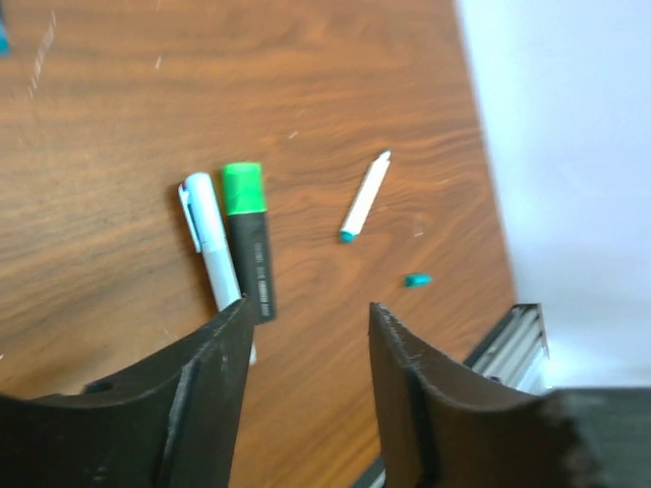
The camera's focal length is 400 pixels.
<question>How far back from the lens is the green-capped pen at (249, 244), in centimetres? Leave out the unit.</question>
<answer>25.4</answer>
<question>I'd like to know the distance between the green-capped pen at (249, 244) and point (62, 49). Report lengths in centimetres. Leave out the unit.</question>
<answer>14.2</answer>
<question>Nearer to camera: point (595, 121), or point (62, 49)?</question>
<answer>point (62, 49)</answer>
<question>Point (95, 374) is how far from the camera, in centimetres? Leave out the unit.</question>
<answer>19.9</answer>
